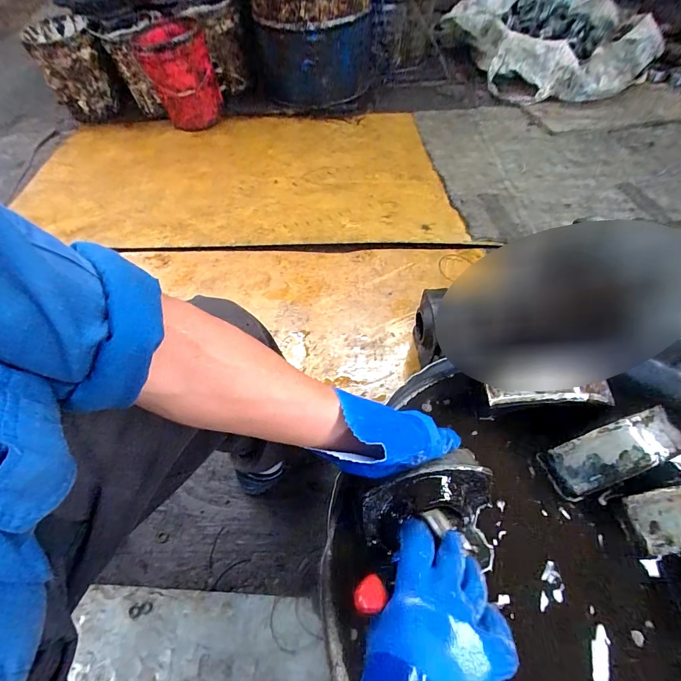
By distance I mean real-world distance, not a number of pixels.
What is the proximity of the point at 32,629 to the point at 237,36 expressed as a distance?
2.105 m

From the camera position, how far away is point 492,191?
1.458m

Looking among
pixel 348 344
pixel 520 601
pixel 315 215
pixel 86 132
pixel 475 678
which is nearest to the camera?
pixel 475 678

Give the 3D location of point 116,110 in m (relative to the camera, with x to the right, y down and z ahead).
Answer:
(-1.066, -1.087, 1.762)

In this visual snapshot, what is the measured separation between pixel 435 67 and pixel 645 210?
4.146ft

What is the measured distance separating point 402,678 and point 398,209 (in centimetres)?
135.2

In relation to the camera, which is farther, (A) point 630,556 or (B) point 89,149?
(B) point 89,149

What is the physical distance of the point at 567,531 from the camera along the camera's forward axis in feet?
1.392

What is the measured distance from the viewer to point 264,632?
2.009 feet

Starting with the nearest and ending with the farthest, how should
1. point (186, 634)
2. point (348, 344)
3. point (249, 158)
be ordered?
1. point (186, 634)
2. point (348, 344)
3. point (249, 158)

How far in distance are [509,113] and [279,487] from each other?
2.002 meters

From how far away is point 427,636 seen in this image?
0.251m

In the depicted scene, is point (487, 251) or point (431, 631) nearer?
point (431, 631)

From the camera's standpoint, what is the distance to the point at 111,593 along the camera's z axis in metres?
0.650

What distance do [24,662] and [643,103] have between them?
3029mm

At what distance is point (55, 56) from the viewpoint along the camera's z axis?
1595 millimetres

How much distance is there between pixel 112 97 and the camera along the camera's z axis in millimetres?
1762

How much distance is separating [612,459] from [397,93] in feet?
7.013

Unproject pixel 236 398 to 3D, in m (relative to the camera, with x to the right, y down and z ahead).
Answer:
(-0.090, 0.051, 0.309)

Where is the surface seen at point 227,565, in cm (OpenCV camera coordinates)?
(-22.3, 44.4, 68.1)

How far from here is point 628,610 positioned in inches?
14.67

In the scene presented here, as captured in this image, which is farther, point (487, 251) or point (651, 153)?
point (651, 153)

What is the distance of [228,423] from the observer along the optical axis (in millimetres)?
320
